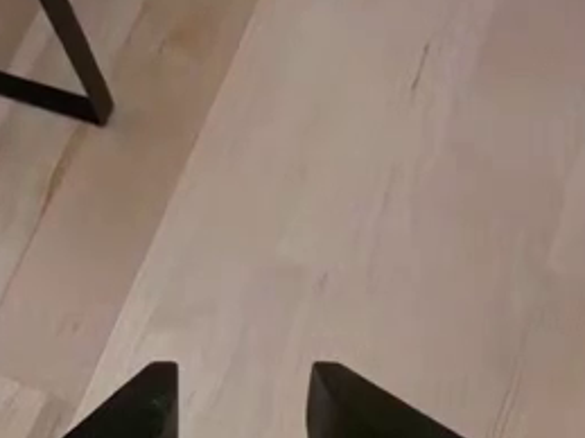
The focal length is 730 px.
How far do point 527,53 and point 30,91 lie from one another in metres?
0.208

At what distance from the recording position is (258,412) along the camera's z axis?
10.18 inches

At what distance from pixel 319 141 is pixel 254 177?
1.20 inches

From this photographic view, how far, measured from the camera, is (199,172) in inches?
11.71

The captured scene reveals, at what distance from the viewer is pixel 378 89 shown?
1.028 ft

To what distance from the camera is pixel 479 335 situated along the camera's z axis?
0.891 ft

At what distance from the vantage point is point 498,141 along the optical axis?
0.996ft

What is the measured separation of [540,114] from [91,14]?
19.5 cm

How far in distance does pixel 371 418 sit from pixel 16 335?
0.715ft

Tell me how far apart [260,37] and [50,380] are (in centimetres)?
17.0

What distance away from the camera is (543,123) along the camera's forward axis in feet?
1.007

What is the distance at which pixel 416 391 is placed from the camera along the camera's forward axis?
263mm

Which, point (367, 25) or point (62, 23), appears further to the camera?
point (367, 25)

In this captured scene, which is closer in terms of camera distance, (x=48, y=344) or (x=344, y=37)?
(x=48, y=344)

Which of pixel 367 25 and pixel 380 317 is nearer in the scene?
pixel 380 317

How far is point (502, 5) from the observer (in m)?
0.330

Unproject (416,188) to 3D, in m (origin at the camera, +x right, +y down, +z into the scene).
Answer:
(0.046, -0.011, 0.295)

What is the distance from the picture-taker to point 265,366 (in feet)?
0.871

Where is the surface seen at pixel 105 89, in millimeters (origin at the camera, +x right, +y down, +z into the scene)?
(-76, -53, 293)

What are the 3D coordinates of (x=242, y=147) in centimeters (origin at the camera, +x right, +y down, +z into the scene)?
(-2.1, -2.9, 30.2)
